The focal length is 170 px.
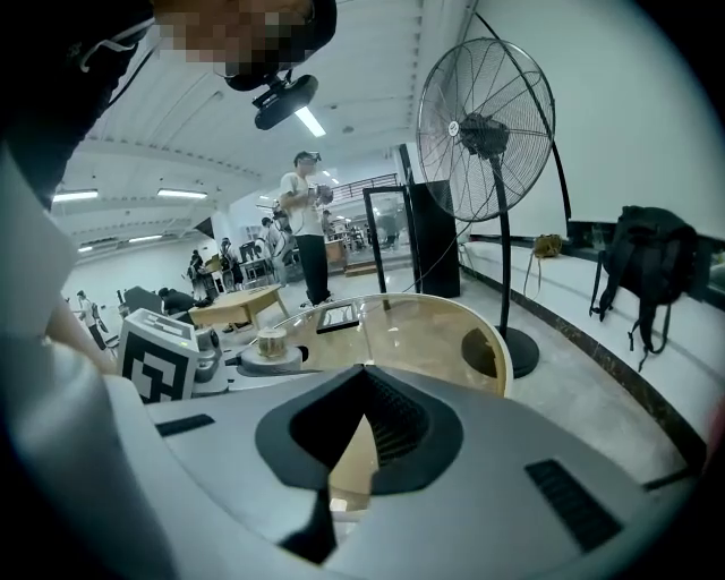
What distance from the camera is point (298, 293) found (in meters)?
2.865

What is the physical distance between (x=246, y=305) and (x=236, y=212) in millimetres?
5464

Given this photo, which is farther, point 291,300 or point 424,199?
point 291,300

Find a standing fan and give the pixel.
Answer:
(486, 130)

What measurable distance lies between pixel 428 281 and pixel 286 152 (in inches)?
159.40

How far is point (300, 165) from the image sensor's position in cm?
158.6

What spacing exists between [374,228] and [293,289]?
8.165 ft

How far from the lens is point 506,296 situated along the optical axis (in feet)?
2.260

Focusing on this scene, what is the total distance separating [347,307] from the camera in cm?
54.1

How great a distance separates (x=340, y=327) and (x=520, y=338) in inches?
39.69

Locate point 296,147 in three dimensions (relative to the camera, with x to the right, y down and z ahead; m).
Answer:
(-1.511, -2.965, 3.033)

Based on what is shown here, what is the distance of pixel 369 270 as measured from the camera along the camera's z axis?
3.484m

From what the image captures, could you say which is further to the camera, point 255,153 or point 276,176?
point 276,176

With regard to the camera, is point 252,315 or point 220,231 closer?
point 252,315

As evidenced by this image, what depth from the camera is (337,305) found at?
22.54 inches

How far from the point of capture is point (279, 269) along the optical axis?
361.0 centimetres

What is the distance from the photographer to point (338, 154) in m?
3.623

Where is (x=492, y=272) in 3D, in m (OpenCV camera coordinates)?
(1.303, -0.101, 1.509)

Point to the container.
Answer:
(271,341)
